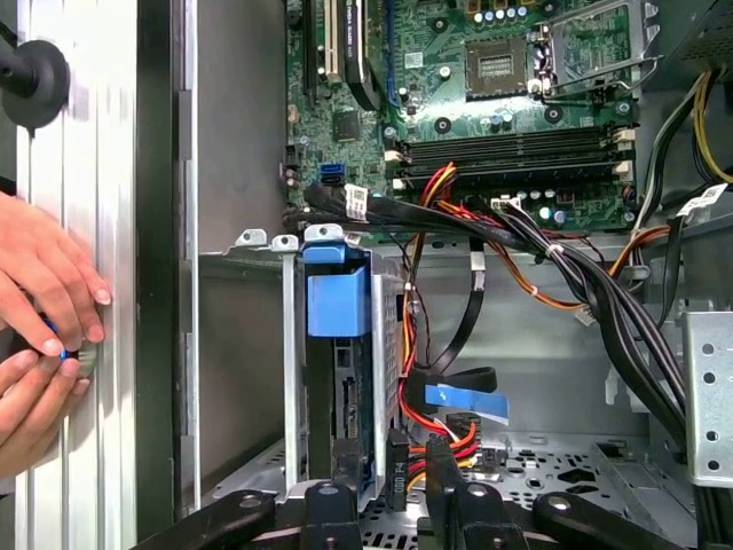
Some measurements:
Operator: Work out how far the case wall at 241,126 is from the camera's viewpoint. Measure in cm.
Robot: 28.7 cm
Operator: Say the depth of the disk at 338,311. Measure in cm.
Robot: 19.3 cm
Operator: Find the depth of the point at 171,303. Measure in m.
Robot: 0.193 m
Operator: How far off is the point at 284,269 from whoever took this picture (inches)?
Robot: 8.0 in
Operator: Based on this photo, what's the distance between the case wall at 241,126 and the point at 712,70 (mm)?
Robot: 293 mm
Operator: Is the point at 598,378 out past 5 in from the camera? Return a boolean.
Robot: true
